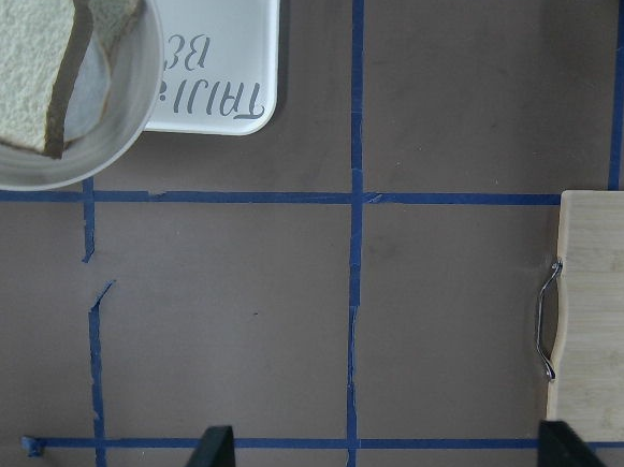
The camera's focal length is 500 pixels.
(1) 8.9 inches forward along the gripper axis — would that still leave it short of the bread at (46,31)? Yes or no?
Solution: No.
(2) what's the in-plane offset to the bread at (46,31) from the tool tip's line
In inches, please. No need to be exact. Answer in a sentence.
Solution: To point right at the bread at (46,31), I need to shift 7 inches to the left and 7 inches up.
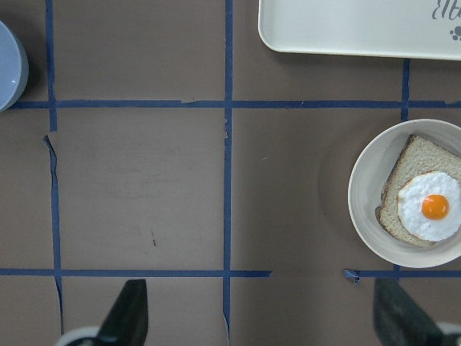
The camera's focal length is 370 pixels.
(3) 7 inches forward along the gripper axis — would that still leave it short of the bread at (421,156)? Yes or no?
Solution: Yes.
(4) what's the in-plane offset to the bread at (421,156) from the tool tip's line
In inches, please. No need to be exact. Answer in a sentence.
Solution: To point right at the bread at (421,156), I need to shift 10 inches to the right and 1 inch up.
